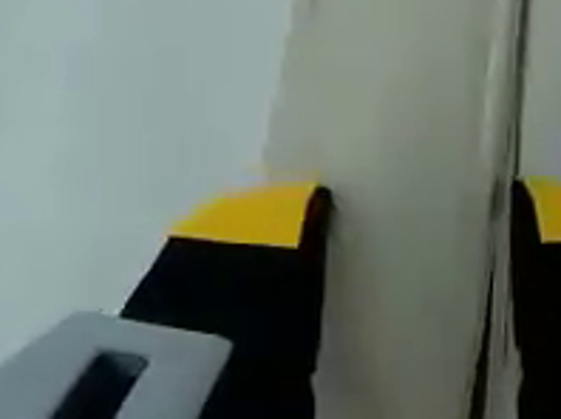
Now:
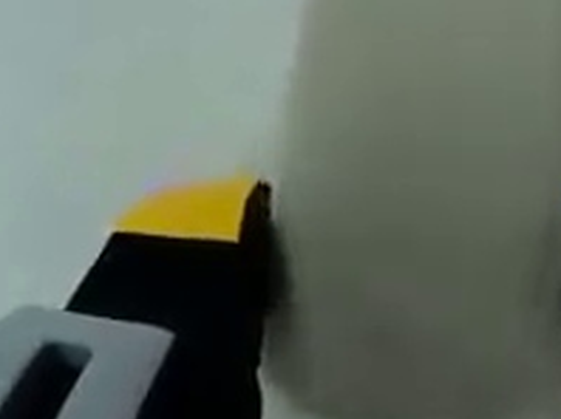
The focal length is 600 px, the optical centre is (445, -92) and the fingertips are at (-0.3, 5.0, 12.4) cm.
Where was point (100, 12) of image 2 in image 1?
[148, 98]
